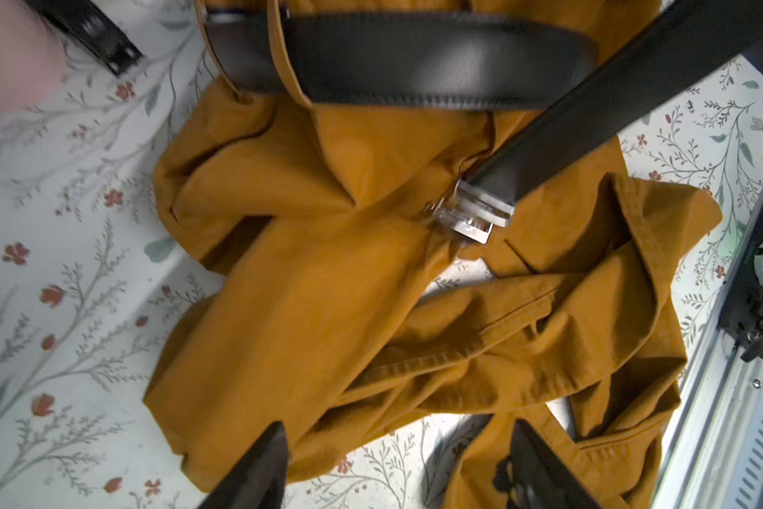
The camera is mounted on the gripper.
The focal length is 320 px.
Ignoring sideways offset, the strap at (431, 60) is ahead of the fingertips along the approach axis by 0.078 m.
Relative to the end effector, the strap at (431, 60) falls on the right.
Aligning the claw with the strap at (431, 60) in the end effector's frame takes 0.014 m right and 0.097 m up.
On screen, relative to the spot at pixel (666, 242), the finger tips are lower.
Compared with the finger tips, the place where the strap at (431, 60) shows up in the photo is higher.
